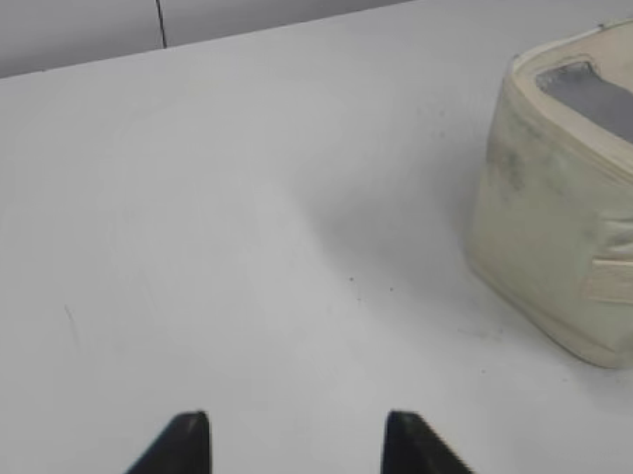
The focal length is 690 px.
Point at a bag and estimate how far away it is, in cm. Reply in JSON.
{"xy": [601, 199], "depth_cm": 34.5}
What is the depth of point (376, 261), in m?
0.489
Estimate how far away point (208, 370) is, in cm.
42.8
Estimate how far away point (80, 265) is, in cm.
49.3
